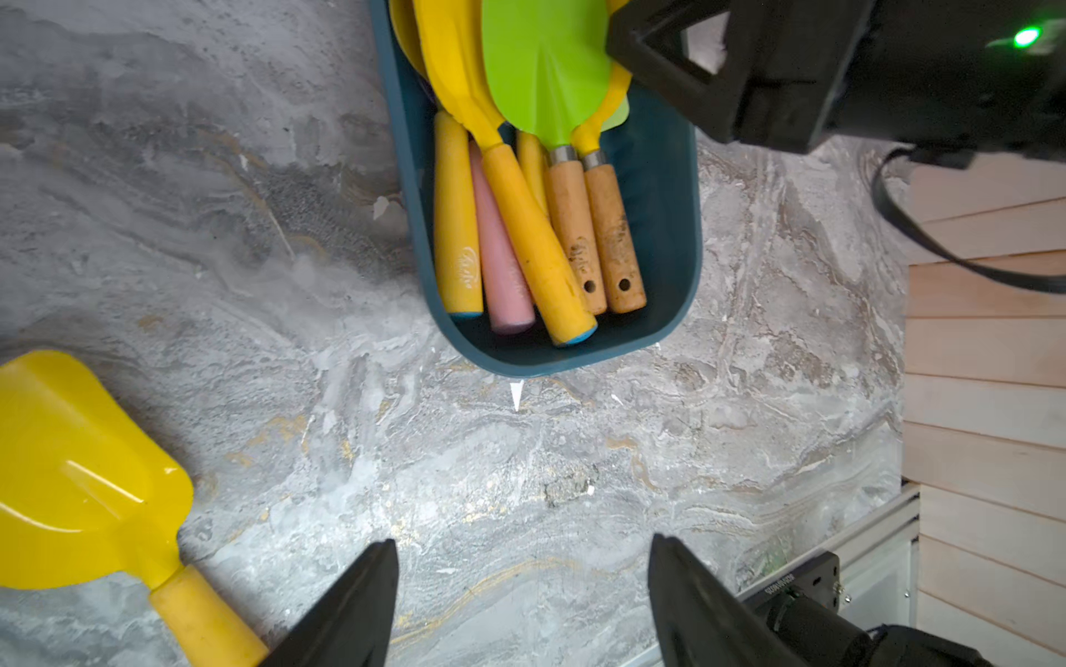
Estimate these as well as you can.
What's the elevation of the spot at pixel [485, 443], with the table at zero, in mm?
0 mm

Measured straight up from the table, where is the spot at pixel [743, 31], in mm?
130 mm

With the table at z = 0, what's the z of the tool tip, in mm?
137 mm

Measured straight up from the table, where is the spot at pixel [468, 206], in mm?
33 mm

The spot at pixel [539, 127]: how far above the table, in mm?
39 mm

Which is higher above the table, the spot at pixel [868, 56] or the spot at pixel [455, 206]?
the spot at pixel [868, 56]

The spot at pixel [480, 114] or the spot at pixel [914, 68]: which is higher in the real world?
the spot at pixel [914, 68]

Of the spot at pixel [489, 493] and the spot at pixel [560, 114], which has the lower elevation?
the spot at pixel [489, 493]

